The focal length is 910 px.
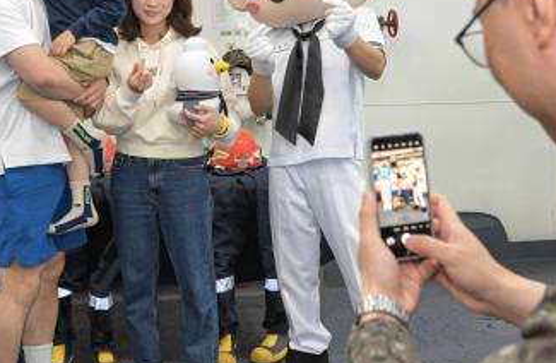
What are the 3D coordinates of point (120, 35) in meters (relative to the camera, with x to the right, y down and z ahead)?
(-0.56, -0.52, 3.20)

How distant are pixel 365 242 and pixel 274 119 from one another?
200 centimetres

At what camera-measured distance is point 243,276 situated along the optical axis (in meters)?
4.19

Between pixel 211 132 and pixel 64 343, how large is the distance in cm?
123

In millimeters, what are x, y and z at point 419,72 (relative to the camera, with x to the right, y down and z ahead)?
(819, -629, 5247)

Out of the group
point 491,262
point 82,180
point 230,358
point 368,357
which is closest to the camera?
point 368,357

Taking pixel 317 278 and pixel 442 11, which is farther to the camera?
pixel 442 11

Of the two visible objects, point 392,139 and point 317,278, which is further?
point 317,278

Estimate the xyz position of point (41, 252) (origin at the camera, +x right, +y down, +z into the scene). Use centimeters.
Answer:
(-75, 22, 286)

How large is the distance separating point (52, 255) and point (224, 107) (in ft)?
2.56

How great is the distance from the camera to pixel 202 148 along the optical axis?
317cm

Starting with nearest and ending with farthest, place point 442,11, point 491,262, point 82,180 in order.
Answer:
1. point 491,262
2. point 82,180
3. point 442,11

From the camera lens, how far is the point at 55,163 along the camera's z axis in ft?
9.47

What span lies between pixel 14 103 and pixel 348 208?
115 centimetres

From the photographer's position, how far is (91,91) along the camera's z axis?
2892 mm

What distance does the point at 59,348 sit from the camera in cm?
362

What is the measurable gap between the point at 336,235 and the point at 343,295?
1727mm

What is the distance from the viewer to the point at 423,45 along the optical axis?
17.1ft

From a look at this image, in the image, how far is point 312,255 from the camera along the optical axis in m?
3.23

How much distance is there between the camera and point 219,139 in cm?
308

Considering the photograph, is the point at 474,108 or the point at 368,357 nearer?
the point at 368,357

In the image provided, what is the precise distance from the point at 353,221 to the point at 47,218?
1015mm

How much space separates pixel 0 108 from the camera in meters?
2.81
